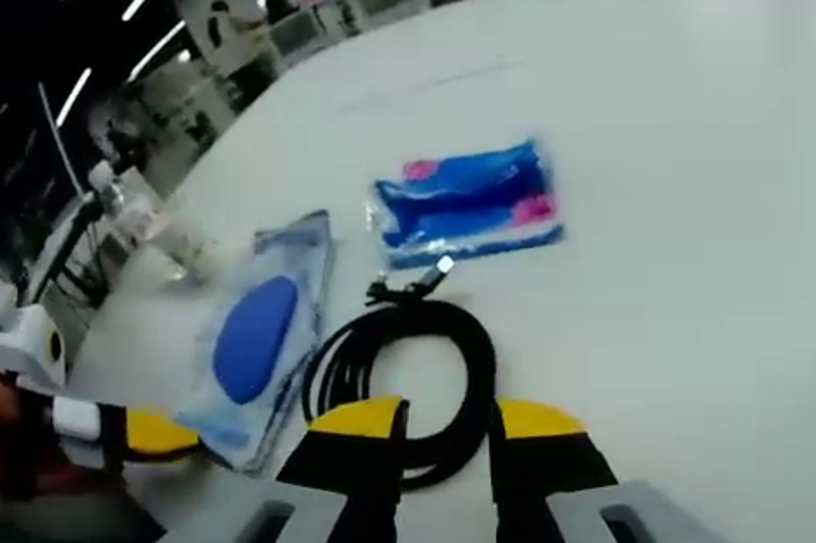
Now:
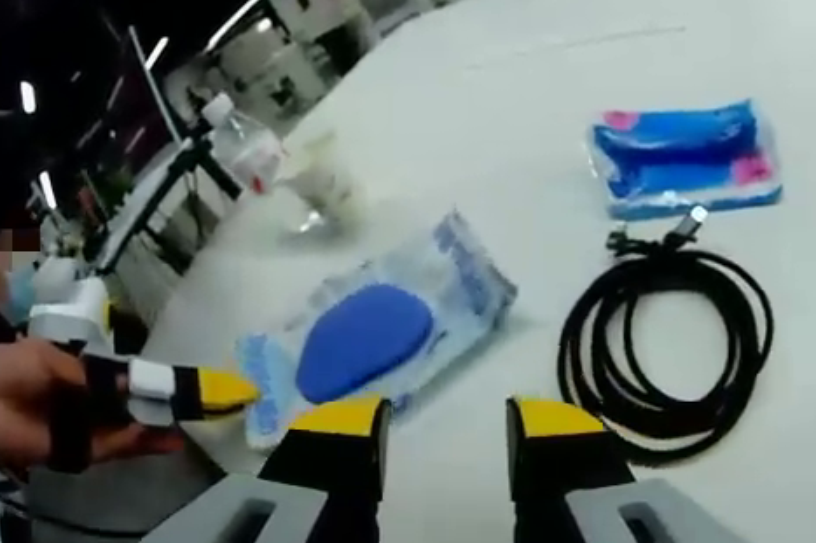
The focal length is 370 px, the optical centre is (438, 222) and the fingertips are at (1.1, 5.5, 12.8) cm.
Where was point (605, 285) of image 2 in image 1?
[352, 334]
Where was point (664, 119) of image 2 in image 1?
[458, 165]
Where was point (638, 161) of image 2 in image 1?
[418, 211]
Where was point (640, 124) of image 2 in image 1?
[438, 172]
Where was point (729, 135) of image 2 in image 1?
[507, 177]
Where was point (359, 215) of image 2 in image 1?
[214, 266]
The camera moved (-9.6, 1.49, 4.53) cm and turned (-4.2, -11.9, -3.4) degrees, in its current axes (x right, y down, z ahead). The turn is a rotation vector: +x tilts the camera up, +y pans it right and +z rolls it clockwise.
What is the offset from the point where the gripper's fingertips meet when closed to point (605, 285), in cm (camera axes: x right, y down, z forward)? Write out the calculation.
Match in image 1: (352, 334)
Lens distortion: too large to triangulate
Depth ≈ 18.7 cm
Right of the camera ≈ 9.2 cm
Down from the camera ≈ 3.5 cm
Offset = (right, down, depth) - fingertips = (9.2, 3.5, 18.7) - (1.1, 5.5, 12.8) = (8.1, -2.0, 5.9) cm
If I closed now, would that point be between the fingertips? no
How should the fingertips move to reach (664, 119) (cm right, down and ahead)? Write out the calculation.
Match in image 1: (458, 165)
Lens distortion: too large to triangulate
Depth ≈ 25.5 cm
Right of the camera ≈ 18.6 cm
Down from the camera ≈ -8.5 cm
Offset = (right, down, depth) - fingertips = (18.6, -8.5, 25.5) - (1.1, 5.5, 12.8) = (17.5, -14.0, 12.7) cm
If I closed now, would that point be between the fingertips? no
